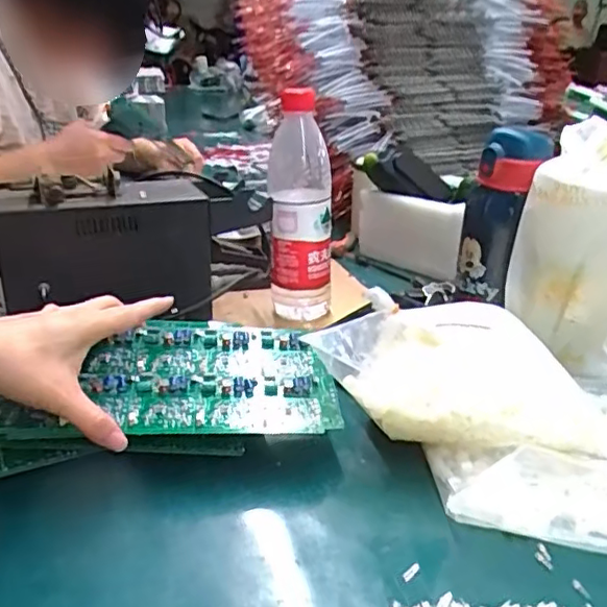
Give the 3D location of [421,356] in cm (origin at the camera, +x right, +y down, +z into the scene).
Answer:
(8.7, 3.9, 46.3)

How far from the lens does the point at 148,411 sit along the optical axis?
43.2cm

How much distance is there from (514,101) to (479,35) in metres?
0.120

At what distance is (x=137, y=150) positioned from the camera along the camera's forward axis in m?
1.134

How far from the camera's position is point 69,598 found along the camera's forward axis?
34.9 cm

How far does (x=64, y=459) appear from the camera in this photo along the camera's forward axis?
17.21 inches

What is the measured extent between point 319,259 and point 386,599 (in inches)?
13.83

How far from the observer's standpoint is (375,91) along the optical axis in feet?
3.136

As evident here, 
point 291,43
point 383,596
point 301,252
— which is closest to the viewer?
point 383,596

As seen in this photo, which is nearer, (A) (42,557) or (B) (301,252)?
(A) (42,557)

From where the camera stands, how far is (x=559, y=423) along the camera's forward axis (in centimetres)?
43.5

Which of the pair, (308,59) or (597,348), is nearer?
(597,348)

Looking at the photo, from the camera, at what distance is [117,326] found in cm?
44.2

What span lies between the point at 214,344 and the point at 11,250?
0.648 feet

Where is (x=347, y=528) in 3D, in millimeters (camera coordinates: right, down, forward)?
(28, 144, 402)

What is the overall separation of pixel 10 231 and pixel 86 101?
33.77 inches

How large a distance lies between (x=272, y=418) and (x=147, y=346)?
0.116 meters

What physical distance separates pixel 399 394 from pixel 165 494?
0.175 m

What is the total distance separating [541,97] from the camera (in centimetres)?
100.6

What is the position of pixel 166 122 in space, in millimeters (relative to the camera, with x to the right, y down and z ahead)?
(-523, -690, 2390)

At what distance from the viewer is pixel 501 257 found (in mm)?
599

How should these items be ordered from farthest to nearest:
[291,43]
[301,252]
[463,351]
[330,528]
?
[291,43] → [301,252] → [463,351] → [330,528]

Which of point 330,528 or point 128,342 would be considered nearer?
point 330,528
